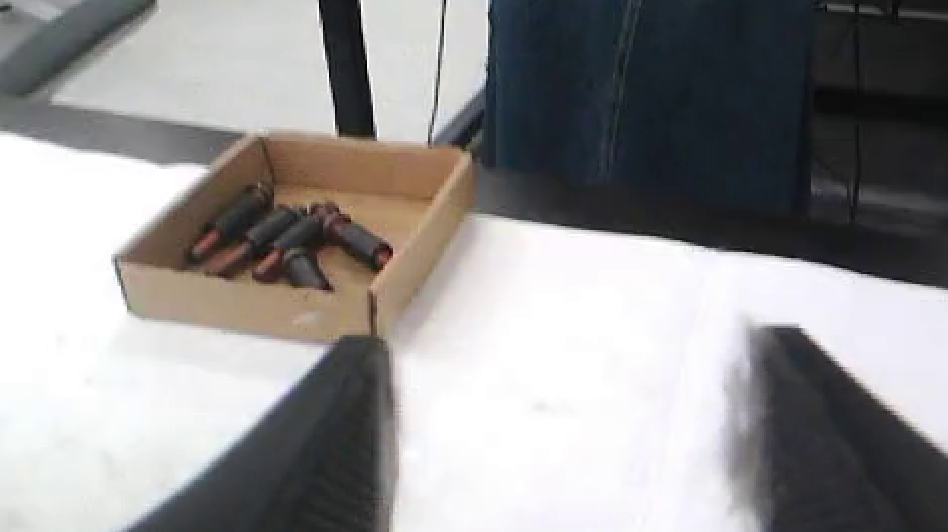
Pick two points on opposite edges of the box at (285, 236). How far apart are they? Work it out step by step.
Actual span ~ 16.8 cm
Edge pixels: (149, 224), (444, 250)
Apparent span = sqrt((444 - 149)**2 + (250 - 224)**2) = 296 px
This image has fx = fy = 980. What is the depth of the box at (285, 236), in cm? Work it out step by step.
Distance = focal length * actual span / apparent span = 980 * 16.8 / 296 = 55.6 cm
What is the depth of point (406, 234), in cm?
62.4
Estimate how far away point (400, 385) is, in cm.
50.6
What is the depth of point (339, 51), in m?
1.63
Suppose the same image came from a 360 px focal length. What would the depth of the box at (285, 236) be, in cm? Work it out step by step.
Distance = focal length * actual span / apparent span = 360 * 16.8 / 296 = 20.4 cm
